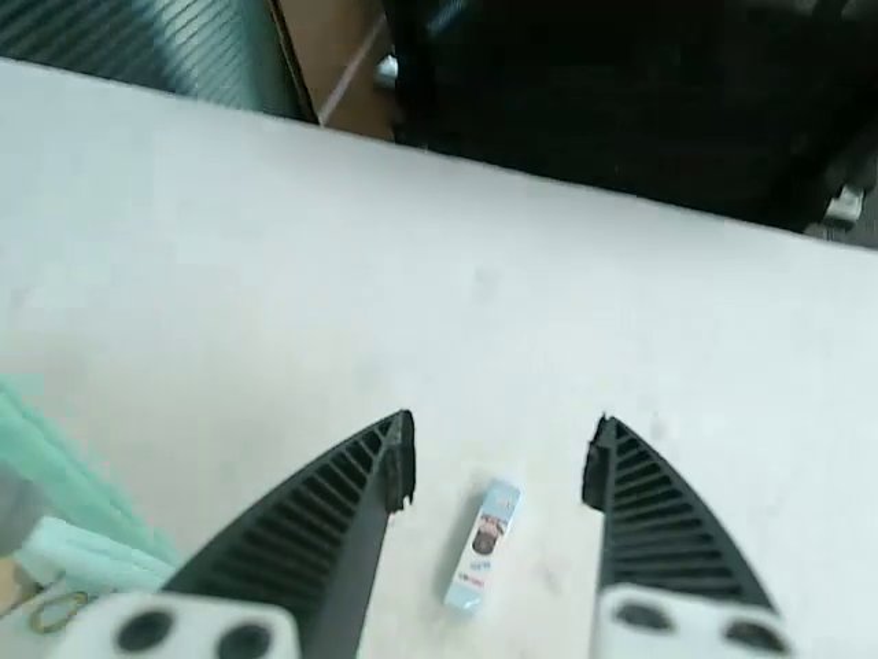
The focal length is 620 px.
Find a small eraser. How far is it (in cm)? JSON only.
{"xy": [486, 538], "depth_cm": 28.7}
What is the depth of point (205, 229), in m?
0.42
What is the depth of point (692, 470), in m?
0.32
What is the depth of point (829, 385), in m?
0.35
